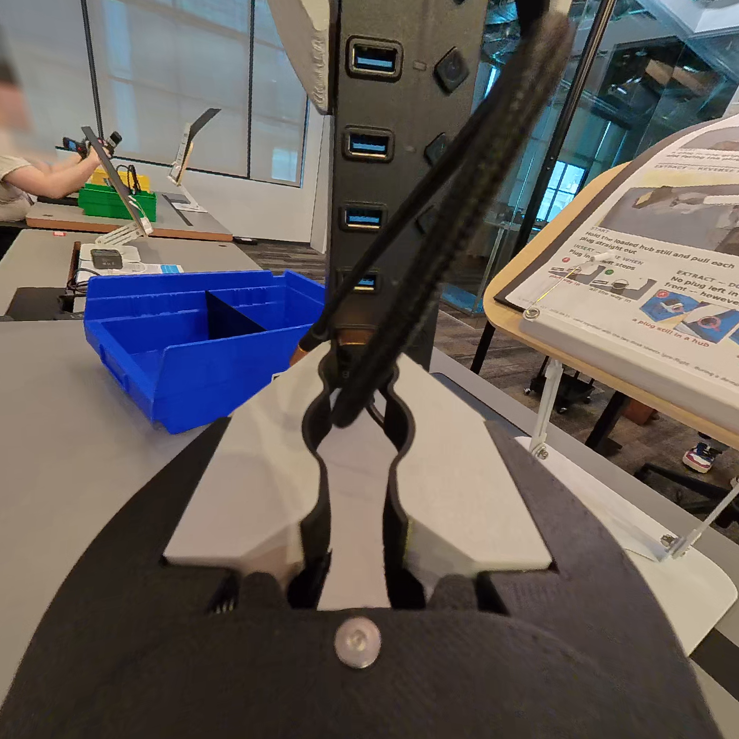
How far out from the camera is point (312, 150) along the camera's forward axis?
16.548 ft

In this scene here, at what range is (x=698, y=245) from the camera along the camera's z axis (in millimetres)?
314

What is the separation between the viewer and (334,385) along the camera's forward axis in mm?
128

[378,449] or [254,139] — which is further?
[254,139]

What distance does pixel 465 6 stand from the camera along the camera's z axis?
116 mm

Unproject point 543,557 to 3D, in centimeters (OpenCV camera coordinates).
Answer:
(3.0, 3.2, 6.4)

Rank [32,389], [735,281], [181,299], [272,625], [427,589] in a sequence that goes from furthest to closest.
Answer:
[181,299] > [32,389] > [735,281] > [427,589] > [272,625]

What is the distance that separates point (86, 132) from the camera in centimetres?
117.1

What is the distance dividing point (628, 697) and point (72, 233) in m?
1.883

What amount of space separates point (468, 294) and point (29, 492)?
168.60 inches

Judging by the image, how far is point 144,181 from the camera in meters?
2.196

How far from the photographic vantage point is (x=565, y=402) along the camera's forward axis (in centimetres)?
230.9

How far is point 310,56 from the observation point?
4.53 inches

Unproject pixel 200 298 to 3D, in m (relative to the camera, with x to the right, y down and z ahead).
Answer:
(-0.238, -0.097, 0.526)

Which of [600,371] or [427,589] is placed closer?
[427,589]

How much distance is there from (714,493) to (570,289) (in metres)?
1.813

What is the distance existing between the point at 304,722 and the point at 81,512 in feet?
1.052

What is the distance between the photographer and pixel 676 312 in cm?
29.0

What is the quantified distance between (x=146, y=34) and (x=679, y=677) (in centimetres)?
550.9

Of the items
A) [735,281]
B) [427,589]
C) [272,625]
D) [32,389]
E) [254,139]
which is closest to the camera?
[272,625]

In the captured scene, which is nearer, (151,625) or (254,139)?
(151,625)

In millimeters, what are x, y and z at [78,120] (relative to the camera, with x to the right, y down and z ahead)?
(-2920, -2477, 3773)

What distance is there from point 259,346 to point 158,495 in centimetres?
32.3
